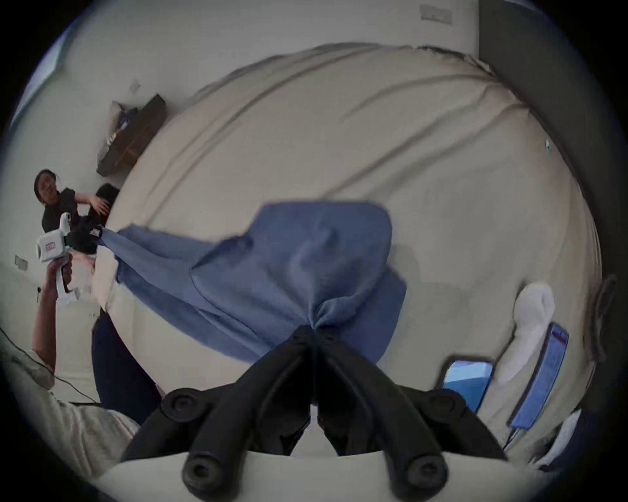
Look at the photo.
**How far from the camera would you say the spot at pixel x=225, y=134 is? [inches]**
15.4 inches.

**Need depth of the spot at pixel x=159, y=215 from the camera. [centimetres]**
36.1 centimetres.

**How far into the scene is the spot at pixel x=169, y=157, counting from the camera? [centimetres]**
47.3 centimetres.

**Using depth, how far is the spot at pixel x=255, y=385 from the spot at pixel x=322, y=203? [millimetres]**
222 millimetres.

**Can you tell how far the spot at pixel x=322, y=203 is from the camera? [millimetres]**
242 millimetres.

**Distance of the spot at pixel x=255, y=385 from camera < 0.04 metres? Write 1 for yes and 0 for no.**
0

